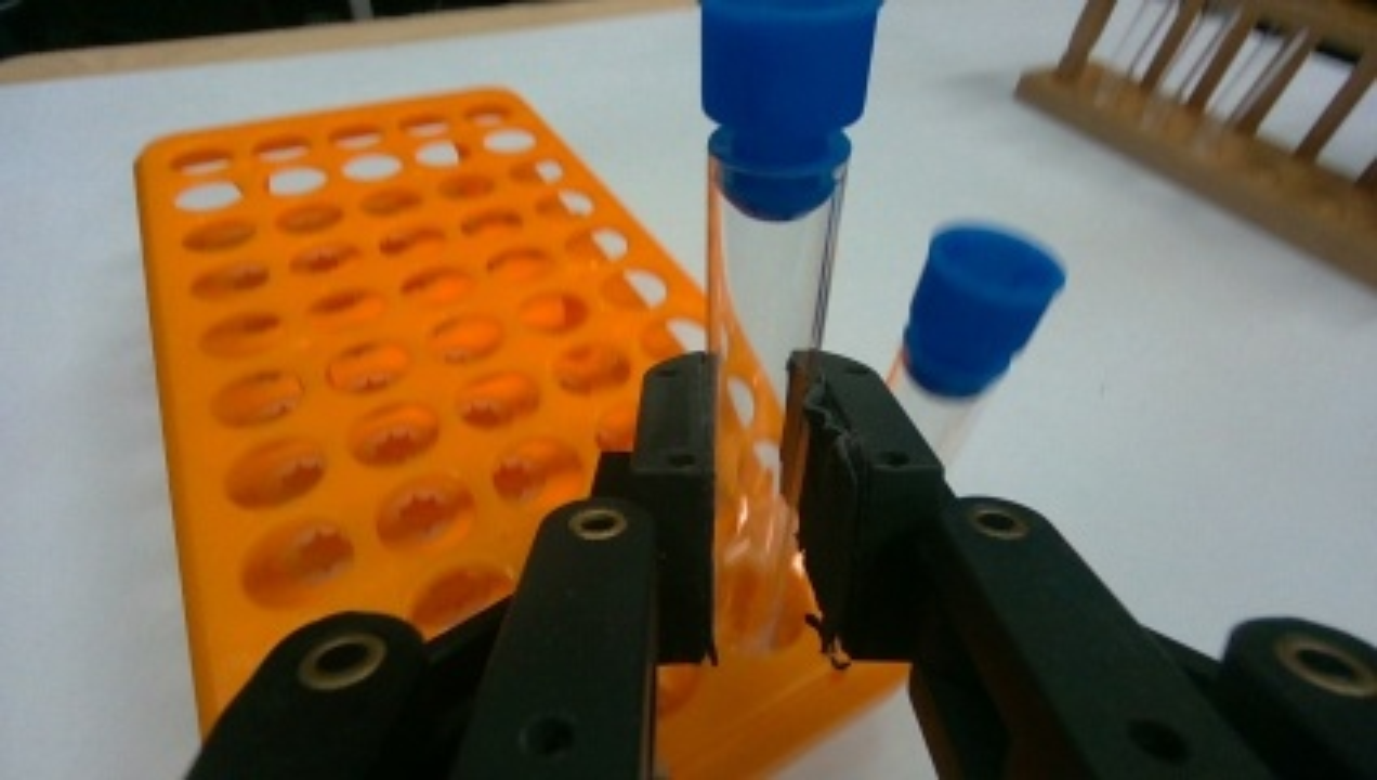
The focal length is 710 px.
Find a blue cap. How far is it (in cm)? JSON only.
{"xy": [992, 281], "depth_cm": 8.6}
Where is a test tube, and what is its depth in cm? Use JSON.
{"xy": [787, 50], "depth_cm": 5.8}
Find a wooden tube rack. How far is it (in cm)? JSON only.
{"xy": [1193, 138], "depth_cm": 36.4}
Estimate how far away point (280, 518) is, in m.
0.130
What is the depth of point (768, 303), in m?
0.073
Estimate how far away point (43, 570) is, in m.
0.170
